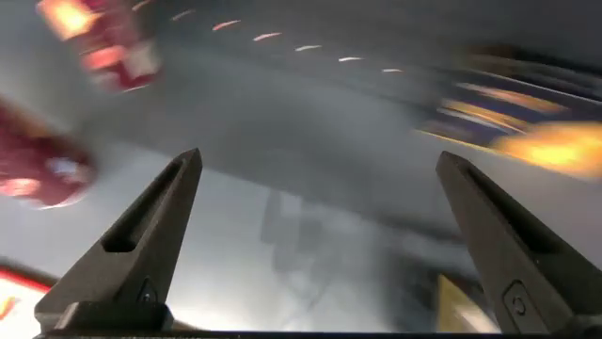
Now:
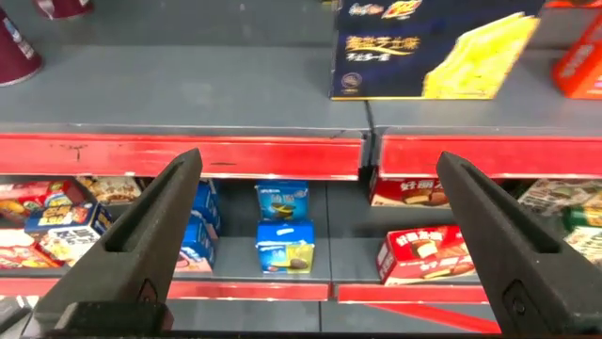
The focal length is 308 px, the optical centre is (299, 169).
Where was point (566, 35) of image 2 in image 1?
out of view
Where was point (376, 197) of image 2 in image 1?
hidden
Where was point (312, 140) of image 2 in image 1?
out of view
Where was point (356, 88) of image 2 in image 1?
out of view
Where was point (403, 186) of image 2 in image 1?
hidden
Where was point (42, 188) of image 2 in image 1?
hidden
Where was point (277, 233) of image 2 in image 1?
hidden
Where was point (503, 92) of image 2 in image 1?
out of view
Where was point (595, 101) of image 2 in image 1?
out of view
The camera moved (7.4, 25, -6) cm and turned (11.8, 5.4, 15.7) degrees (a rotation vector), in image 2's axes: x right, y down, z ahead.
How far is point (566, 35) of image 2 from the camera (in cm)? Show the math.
In image 1: out of view, so can't triangulate
Estimated depth ≈ 35.8 cm
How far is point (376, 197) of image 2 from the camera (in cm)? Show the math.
In image 1: hidden, so can't triangulate
Estimated depth ≈ 67.3 cm
